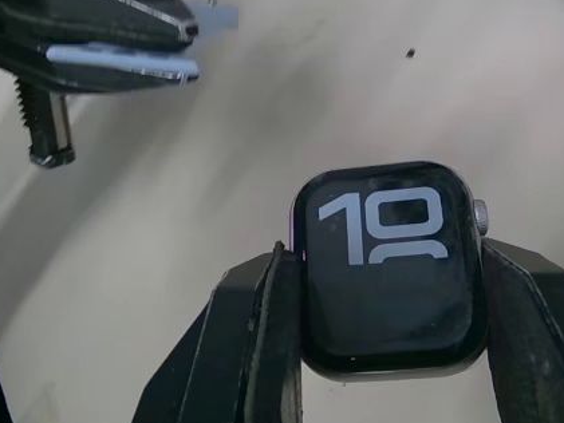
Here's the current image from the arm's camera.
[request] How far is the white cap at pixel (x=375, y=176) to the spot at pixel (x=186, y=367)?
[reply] No white cap visible
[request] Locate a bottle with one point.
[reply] No bottle visible
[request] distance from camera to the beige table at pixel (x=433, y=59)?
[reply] Approx. 0.168 meters
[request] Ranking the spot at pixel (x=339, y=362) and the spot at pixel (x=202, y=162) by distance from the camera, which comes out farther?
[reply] The spot at pixel (x=202, y=162)
